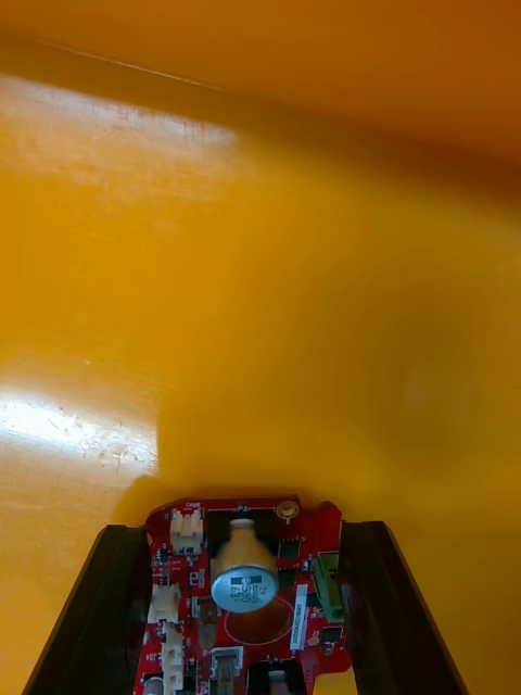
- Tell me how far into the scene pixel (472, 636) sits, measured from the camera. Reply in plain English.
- Pixel (472, 636) appears at a camera distance of 13.3 centimetres.
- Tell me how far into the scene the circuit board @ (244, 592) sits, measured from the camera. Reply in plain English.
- The circuit board @ (244, 592) appears at a camera distance of 9.8 centimetres.
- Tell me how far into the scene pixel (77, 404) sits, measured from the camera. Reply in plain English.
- Pixel (77, 404) appears at a camera distance of 11.2 centimetres.
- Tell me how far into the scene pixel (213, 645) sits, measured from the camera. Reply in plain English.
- Pixel (213, 645) appears at a camera distance of 12.4 centimetres.
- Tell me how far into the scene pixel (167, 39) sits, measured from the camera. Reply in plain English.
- Pixel (167, 39) appears at a camera distance of 8.3 centimetres.
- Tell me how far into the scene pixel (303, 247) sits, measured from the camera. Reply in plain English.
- Pixel (303, 247) appears at a camera distance of 9.5 centimetres.
